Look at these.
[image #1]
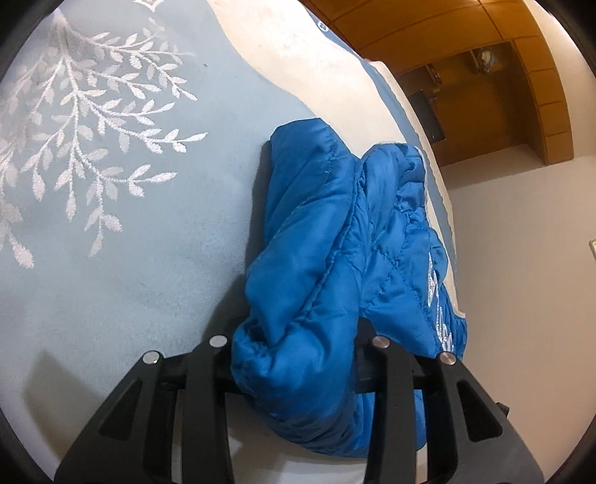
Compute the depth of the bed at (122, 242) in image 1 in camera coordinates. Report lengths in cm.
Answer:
9.0 cm.
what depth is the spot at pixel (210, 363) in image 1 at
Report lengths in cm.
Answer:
6.7 cm.
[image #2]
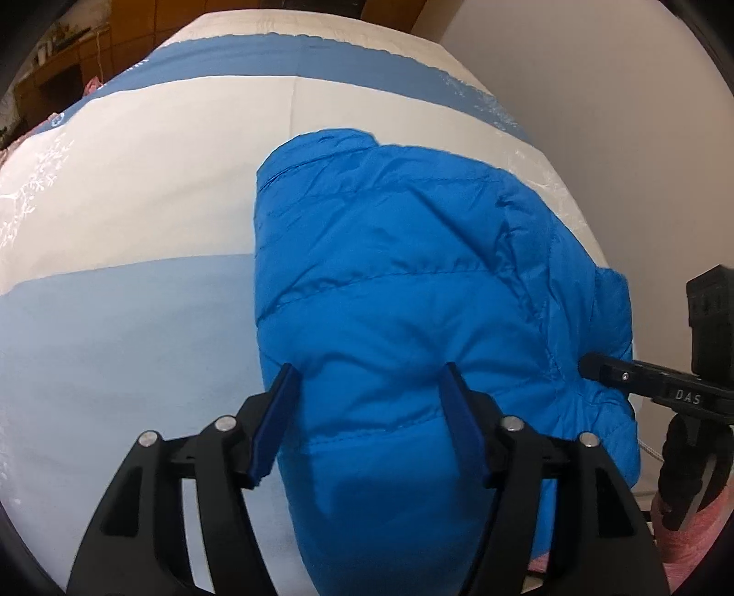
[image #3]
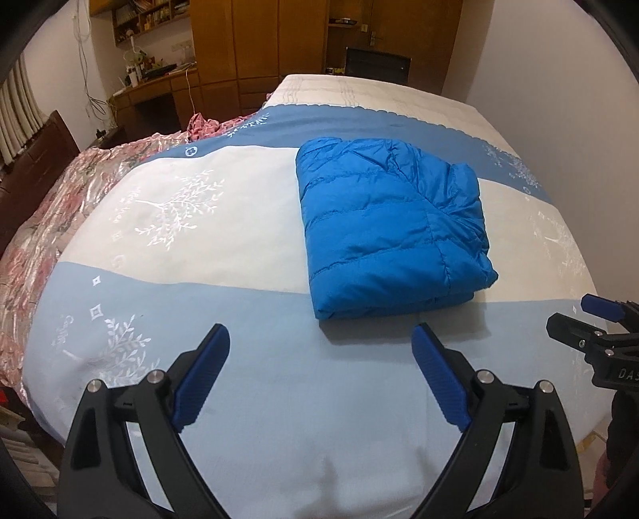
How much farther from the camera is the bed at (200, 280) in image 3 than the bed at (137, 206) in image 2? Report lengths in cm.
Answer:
14.1 cm.
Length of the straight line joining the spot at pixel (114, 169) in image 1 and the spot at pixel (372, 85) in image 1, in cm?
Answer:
49.8 cm.
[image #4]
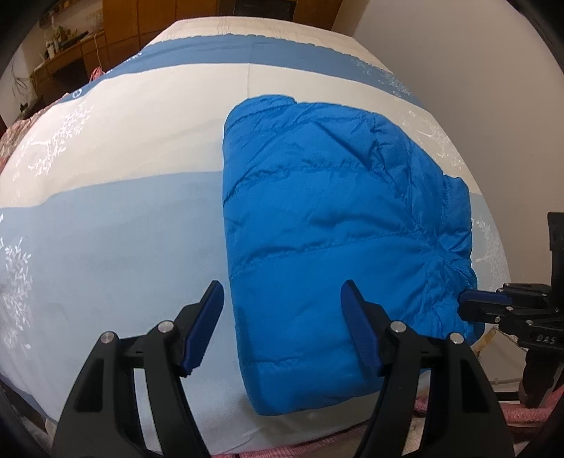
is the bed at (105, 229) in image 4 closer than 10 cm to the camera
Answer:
No.
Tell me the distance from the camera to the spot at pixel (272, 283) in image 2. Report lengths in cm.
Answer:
13.7 cm.
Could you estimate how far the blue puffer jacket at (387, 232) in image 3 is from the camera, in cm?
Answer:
26.7 cm.
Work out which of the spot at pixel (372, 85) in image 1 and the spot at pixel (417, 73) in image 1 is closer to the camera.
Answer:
The spot at pixel (372, 85) in image 1.
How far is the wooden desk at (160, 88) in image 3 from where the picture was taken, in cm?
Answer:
144.2 cm.
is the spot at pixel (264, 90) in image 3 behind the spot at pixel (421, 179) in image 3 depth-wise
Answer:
Yes.
